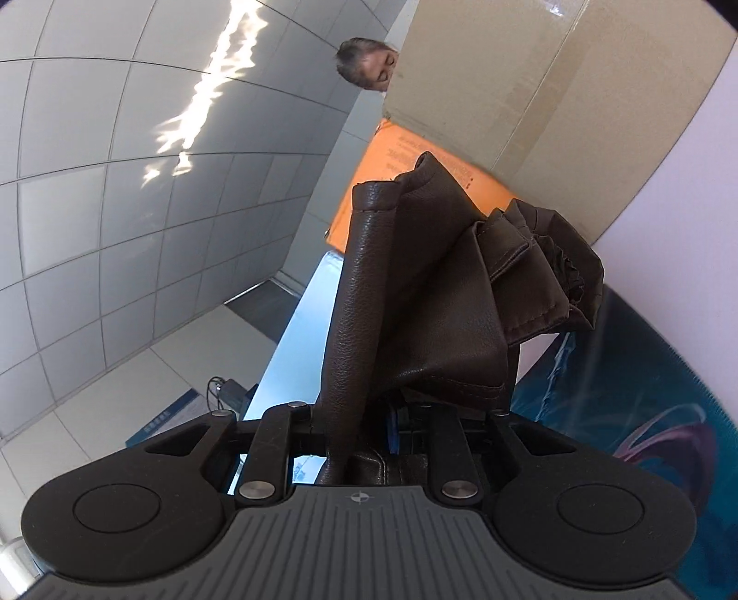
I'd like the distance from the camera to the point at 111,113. 128 cm or so.
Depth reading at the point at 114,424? 214 cm or so.
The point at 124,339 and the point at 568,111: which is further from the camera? The more distant is the point at 124,339.
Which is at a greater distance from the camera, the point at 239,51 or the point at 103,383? The point at 103,383 is further.
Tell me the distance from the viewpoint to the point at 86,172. 136 cm from the camera.
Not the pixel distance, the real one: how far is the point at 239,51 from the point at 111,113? That's roughly 101 cm.
